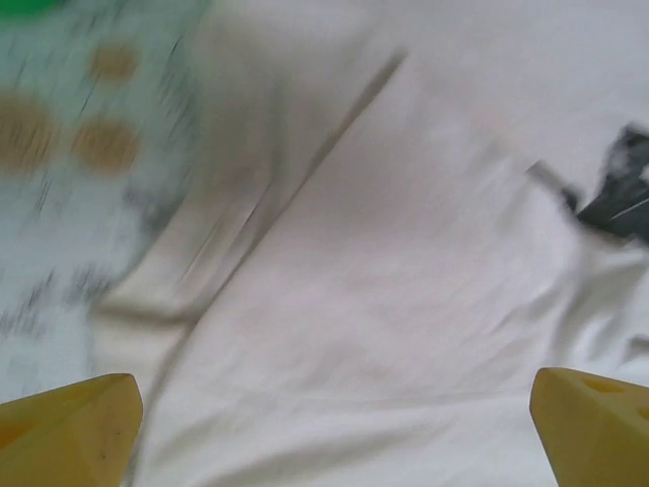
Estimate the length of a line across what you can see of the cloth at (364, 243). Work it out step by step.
True span ≈ 24.5 cm
Endpoints: (156, 243), (604, 243)
Span in pixels = 604 - 156 = 448 px
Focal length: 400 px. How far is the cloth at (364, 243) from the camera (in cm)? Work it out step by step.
Distance = focal length * true span / span in pixels = 400 * 24.5 / 448 = 21.9 cm
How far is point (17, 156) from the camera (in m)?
0.175
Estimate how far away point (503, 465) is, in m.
0.213
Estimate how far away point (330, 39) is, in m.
0.200
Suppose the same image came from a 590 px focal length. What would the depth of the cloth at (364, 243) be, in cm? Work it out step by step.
Distance = focal length * true span / span in pixels = 590 * 24.5 / 448 = 32.3 cm
